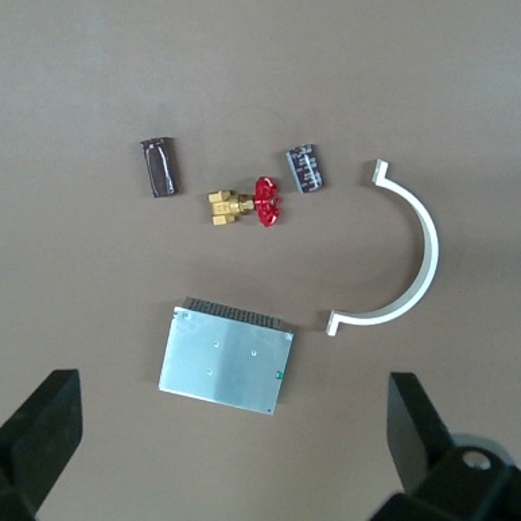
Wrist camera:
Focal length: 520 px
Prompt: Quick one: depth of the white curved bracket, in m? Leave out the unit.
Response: 0.563

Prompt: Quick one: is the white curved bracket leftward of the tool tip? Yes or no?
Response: No.

